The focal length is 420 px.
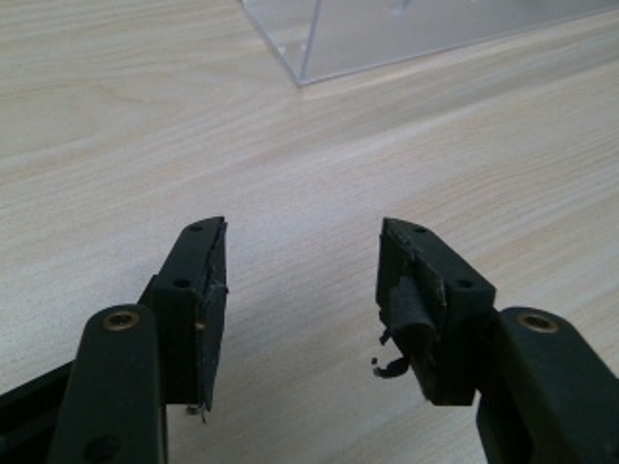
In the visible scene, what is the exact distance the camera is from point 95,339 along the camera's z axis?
61 millimetres

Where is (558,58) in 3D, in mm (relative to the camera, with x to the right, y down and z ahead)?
(121, -85, 218)

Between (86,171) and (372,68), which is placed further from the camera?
(372,68)

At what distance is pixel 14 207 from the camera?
0.415 feet

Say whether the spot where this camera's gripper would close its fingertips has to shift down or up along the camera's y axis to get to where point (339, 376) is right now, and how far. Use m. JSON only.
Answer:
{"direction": "down", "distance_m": 0.034}

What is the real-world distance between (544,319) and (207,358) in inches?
2.31

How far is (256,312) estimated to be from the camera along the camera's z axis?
0.126 m

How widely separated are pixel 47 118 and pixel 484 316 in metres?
0.156

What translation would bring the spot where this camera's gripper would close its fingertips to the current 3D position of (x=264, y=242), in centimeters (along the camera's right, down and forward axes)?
(-1.4, -0.4, 2.4)

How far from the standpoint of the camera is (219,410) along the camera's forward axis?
0.110 m

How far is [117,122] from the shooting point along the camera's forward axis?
0.151 meters

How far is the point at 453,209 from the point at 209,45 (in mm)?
123

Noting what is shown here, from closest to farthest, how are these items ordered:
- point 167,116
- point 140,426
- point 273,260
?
point 140,426
point 273,260
point 167,116

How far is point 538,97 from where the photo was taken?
200 millimetres

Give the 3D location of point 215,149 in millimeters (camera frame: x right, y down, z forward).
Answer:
(-35, -30, 153)

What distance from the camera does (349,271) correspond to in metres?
0.138

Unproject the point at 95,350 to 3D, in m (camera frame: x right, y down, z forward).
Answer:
(-0.032, 0.018, 0.059)

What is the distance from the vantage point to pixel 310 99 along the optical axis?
0.174m

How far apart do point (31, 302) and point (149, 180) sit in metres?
0.053

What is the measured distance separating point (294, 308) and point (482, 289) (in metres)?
0.065

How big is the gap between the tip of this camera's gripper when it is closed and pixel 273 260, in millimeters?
24

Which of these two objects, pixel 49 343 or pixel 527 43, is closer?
pixel 49 343

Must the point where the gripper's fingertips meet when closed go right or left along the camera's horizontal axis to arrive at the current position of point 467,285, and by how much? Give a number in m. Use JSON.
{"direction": "right", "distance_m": 0.029}

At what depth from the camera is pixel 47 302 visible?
0.115 meters

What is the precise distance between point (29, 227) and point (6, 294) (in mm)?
23

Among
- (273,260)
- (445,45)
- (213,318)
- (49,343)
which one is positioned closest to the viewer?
(213,318)

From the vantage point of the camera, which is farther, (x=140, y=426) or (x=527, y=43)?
(x=527, y=43)
